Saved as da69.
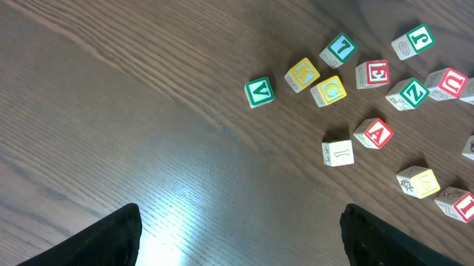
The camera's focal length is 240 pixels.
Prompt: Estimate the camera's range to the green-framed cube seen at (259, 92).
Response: 30.2cm

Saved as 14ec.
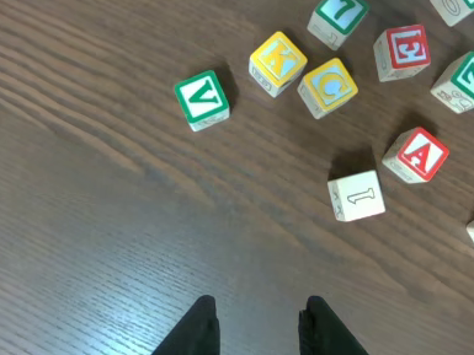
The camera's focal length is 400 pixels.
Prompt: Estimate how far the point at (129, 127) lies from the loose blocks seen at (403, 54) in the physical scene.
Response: 20.7cm

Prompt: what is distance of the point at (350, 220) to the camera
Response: 30.0cm

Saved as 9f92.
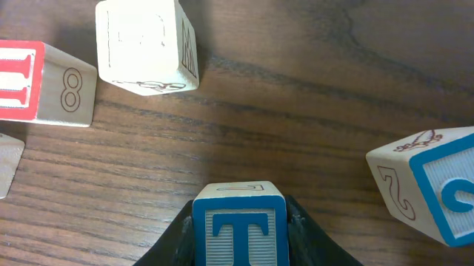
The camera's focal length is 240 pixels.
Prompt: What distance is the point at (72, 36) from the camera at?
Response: 12.1cm

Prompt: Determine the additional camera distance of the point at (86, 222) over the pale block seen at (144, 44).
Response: 2.9cm

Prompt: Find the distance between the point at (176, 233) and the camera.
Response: 7.0cm

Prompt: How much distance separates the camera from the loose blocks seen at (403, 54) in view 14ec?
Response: 28.0cm

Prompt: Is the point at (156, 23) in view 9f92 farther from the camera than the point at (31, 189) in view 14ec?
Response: Nope

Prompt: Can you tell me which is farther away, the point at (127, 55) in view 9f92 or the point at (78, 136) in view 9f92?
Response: The point at (78, 136) in view 9f92

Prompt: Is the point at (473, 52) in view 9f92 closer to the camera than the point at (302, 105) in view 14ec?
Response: Yep

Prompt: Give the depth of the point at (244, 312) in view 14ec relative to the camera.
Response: 29.8cm

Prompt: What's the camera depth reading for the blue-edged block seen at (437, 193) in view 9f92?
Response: 7.2cm

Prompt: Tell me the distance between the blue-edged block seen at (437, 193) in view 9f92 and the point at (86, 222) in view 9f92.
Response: 14.1cm

